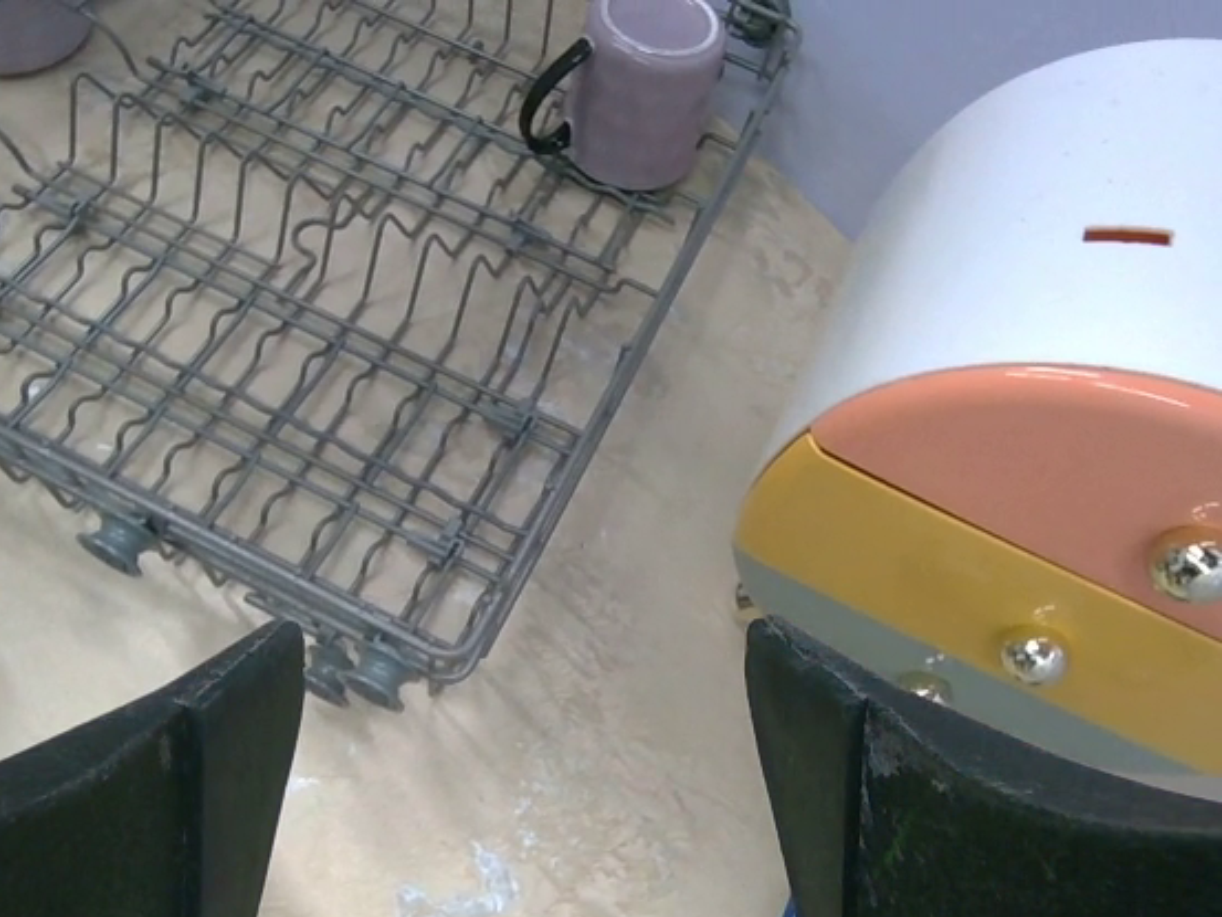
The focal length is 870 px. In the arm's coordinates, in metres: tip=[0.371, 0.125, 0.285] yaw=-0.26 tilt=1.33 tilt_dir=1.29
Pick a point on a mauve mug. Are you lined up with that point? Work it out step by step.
Mauve mug: pixel (644, 60)
Spot straight below the gripper: (469, 827)
Offset right in the image ≈ 0.082 m
Offset up in the image ≈ 0.391 m
Image right, in the arm's axes = (cos(yaw), sin(yaw)) = (cos(-0.26), sin(-0.26)) = (0.966, -0.257)
Image up, in the arm's axes = (-sin(yaw), cos(yaw)) = (0.257, 0.966)
Move = offset right · image right + offset up · image up = 0.082 · (0.966, -0.257) + 0.391 · (0.257, 0.966) = (0.180, 0.357) m
Goal = tip + move = (0.371, 0.125) + (0.180, 0.357) = (0.551, 0.482) m
Length of the move = √(0.180² + 0.357²) = 0.400 m
Lined up (within 0.02 m)? 0.400 ≥ 0.02, so no
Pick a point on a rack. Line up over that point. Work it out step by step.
Rack: pixel (301, 332)
Spot straight below the gripper: (469, 827)
Offset right in the image ≈ -0.103 m
Offset up in the image ≈ 0.267 m
Image right, in the arm's axes = (cos(yaw), sin(yaw)) = (cos(-0.26), sin(-0.26)) = (0.966, -0.257)
Image up, in the arm's axes = (-sin(yaw), cos(yaw)) = (0.257, 0.966)
Move = offset right · image right + offset up · image up = -0.103 · (0.966, -0.257) + 0.267 · (0.257, 0.966) = (-0.031, 0.284) m
Goal = tip + move = (0.371, 0.125) + (-0.031, 0.284) = (0.340, 0.409) m
Length of the move = √((-0.031)² + 0.284²) = 0.286 m
Lined up before the move (within 0.02 m)? 0.286 ≥ 0.02, so no
